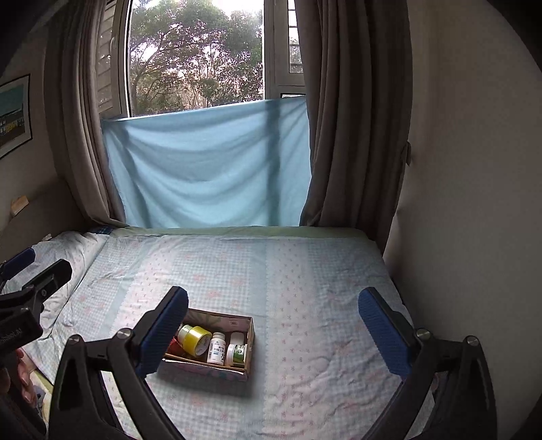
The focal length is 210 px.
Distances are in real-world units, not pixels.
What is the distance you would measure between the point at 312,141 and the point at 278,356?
86.5 centimetres

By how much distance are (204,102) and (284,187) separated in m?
0.671

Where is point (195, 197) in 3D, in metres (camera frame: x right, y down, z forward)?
(-0.463, -0.209, 1.205)

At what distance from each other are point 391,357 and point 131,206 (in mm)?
1615

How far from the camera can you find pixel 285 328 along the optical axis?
626 mm

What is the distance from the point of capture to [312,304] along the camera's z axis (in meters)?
0.692

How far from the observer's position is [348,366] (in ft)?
1.623

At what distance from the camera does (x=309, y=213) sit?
3.522 ft

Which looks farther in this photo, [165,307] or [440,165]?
[440,165]

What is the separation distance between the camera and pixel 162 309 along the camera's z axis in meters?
0.088

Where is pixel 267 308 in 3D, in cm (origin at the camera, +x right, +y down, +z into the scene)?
(-1.2, 27.0, 68.6)

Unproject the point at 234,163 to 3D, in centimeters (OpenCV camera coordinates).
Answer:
(-19.9, -37.0, 109.2)

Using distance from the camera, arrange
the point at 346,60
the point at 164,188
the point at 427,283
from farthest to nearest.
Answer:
1. the point at 164,188
2. the point at 427,283
3. the point at 346,60

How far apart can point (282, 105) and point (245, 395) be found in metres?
1.198

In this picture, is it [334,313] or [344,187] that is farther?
[344,187]

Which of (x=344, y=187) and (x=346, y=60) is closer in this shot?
(x=346, y=60)

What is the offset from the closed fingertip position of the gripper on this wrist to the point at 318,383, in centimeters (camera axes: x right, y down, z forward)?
(13.6, 39.9, 33.3)

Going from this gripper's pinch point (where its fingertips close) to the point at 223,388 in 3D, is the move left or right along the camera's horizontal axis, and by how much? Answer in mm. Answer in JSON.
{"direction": "left", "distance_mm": 136}

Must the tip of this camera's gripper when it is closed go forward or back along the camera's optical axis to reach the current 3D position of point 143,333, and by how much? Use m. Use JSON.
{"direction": "back", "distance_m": 0.059}

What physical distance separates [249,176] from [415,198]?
87.6 centimetres

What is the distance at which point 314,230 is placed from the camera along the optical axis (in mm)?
1029

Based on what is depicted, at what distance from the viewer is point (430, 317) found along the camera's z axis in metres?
0.608

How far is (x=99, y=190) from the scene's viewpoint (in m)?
0.899

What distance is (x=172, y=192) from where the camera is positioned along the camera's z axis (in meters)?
1.188

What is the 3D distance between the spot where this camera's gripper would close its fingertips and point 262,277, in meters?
0.689

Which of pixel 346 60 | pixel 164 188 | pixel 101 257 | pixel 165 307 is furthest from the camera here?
pixel 164 188

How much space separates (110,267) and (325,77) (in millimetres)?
1319
